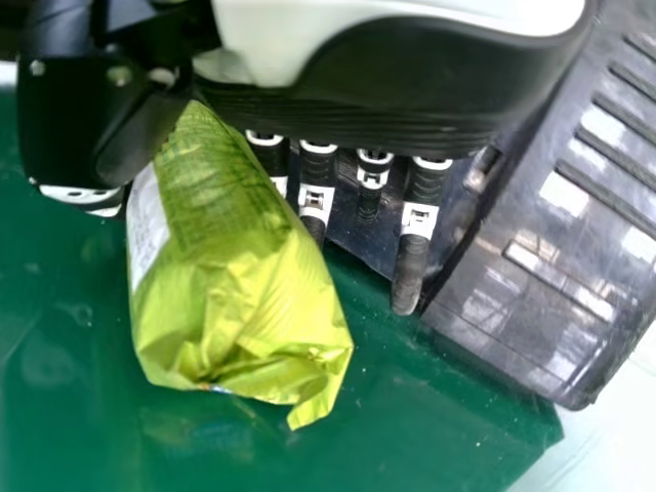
Input: What's the z-distance of the surface at (571,84) from the camera?
Output: approx. 5.6 in
Input: Give me the range from the camera to the surface at (625,451).
Output: approx. 6.1 in
Input: Distance between the surface at (543,145) and the surface at (642,439) please
Output: approx. 8.5 in
Input: hey which is further back, the surface at (642,439) or the surface at (543,145)
Output: the surface at (642,439)
Input: Between the surface at (614,451) and the surface at (595,248), what's the distance?
Output: approx. 5.0 in
Input: What depth does the camera see the surface at (598,434) at?
Output: approx. 6.4 in
Input: What's the distance to the surface at (595,248) from the camera position?
Output: approx. 5.7 in
